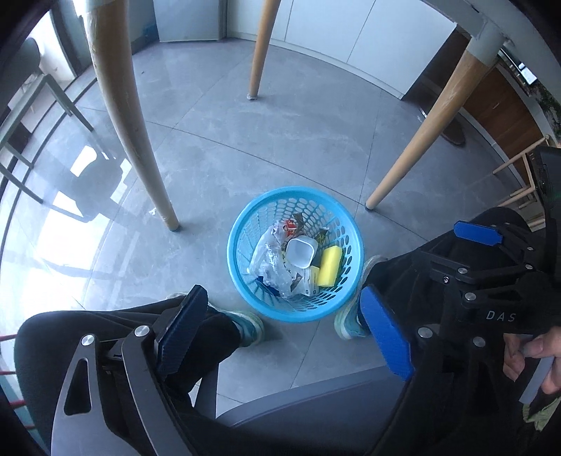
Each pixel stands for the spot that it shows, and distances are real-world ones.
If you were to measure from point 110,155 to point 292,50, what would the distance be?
3.761 ft

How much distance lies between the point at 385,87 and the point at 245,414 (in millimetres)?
1458

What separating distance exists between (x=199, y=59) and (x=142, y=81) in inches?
13.44

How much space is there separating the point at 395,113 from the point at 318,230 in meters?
0.91

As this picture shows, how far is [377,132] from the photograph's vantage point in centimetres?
85.8

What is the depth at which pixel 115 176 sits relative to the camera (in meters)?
0.62

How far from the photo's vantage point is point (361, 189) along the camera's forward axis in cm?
75.5

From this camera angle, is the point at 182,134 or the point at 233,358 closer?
the point at 233,358

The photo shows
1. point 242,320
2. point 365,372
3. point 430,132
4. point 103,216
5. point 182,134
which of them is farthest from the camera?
point 182,134

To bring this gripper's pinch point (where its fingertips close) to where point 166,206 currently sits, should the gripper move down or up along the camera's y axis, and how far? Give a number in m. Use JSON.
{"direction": "up", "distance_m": 0.094}

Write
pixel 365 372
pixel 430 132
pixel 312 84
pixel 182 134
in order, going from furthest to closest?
1. pixel 312 84
2. pixel 182 134
3. pixel 430 132
4. pixel 365 372

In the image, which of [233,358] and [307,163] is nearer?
[233,358]

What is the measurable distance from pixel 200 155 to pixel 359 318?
731 mm

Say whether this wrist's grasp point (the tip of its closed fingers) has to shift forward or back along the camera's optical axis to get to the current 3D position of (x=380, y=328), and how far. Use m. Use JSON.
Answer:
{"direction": "back", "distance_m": 0.042}

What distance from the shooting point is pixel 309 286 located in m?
0.48

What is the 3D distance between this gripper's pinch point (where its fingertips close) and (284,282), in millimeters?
364

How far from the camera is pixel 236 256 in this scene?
0.40 meters

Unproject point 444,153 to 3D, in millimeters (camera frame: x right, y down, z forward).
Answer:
(940, -457, 935)

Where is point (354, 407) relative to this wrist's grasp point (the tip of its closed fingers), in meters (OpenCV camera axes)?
(0.076, 0.153, 0.033)

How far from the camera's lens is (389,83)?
0.92 m

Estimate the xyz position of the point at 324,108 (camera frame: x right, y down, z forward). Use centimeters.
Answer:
(18.6, -55.5, 84.5)

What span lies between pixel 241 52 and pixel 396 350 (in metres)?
1.39

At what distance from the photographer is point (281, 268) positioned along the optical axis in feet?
1.58

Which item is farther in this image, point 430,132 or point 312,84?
point 312,84

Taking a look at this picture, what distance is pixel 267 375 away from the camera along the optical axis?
1.791 feet

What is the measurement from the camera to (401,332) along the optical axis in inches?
2.92

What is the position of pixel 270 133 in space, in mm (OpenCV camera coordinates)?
(-50, -373, 761)
